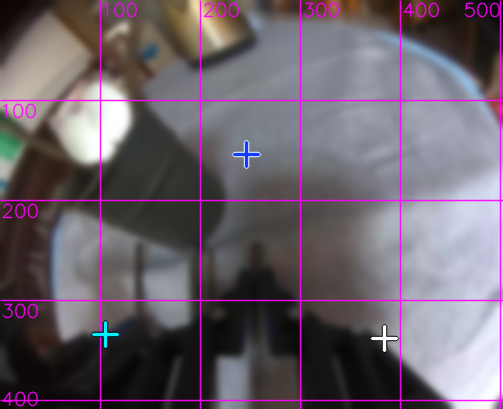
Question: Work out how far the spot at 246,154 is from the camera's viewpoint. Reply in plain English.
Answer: Close to 17.1 cm.

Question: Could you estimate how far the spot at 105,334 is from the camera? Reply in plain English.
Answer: Approximately 10.4 cm.

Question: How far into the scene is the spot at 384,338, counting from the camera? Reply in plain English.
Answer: I'd estimate 7.9 cm.

